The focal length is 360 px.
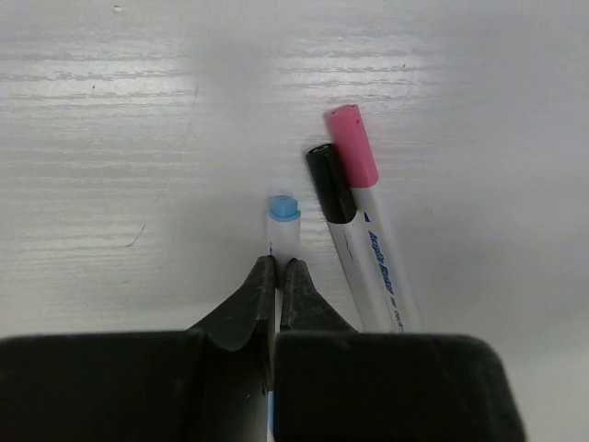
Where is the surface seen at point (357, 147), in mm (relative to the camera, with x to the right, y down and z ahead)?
(23, -29, 135)

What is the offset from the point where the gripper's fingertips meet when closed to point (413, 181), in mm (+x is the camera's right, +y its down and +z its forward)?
(55, -35, 1)

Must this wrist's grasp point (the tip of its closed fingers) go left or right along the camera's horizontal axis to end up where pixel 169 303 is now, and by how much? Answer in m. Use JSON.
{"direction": "left", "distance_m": 0.048}

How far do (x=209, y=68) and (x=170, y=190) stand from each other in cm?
4.6

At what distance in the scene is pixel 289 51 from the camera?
0.413 ft

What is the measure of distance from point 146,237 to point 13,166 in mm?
50

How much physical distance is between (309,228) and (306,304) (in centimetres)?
5.7

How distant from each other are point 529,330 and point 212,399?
20.3cm

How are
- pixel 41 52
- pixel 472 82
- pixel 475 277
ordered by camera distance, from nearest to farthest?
1. pixel 41 52
2. pixel 472 82
3. pixel 475 277

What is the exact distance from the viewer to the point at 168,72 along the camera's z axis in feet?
0.401

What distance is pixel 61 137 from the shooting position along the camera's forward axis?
0.407 ft

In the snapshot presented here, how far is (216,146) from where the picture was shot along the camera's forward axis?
0.133 meters

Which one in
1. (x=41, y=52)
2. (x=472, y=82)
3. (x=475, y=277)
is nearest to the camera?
(x=41, y=52)

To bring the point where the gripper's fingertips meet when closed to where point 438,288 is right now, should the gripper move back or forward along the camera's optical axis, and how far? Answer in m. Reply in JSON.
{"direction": "forward", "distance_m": 0.023}

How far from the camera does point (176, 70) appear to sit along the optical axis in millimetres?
122

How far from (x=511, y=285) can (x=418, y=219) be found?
67 millimetres

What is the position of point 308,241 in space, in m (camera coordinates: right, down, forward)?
(0.005, 0.006, 0.150)

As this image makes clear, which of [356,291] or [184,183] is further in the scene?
[356,291]

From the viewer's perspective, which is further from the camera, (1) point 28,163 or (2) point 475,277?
(2) point 475,277

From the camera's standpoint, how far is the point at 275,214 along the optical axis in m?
0.142

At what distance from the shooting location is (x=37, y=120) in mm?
121

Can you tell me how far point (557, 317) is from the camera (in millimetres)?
192

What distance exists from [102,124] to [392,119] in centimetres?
10.6

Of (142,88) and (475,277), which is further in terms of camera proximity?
(475,277)

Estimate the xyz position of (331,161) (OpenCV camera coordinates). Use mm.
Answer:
(13, -24, 135)

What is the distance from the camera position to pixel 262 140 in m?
0.135

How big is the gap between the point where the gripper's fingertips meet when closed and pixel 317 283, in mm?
19
